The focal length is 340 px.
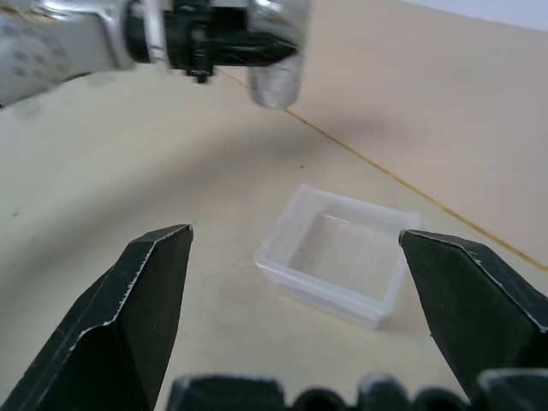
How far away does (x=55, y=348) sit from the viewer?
56 millimetres

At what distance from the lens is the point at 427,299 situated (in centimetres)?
8.9

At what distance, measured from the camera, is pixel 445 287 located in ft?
0.264

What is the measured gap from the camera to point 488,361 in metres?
0.067

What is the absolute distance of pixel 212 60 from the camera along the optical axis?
27.3 cm

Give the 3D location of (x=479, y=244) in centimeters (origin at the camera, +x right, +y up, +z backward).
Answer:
(4.7, -0.9, -7.6)

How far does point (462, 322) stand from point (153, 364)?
2.67 inches

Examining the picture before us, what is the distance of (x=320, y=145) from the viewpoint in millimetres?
403

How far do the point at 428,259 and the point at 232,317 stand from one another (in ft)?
0.684

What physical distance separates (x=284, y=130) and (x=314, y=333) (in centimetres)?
26.1

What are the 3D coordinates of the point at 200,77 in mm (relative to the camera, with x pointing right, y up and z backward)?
(-60, 110, -292)

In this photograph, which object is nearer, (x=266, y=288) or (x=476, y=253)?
(x=476, y=253)

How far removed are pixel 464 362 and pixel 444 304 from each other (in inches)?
0.51

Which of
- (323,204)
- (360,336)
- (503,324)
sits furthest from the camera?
(323,204)

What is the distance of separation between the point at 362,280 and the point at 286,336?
77 mm

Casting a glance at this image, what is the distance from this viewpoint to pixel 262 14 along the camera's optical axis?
0.261 metres

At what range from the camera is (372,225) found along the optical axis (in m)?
0.314

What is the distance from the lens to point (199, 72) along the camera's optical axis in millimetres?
283

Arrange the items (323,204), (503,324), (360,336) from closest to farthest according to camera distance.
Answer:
(503,324), (360,336), (323,204)

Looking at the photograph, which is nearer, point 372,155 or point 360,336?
point 360,336

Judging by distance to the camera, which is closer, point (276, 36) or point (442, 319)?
point (442, 319)

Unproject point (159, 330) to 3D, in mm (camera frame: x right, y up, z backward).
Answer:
(-24, -28, -75)

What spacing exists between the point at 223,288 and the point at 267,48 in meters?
0.202
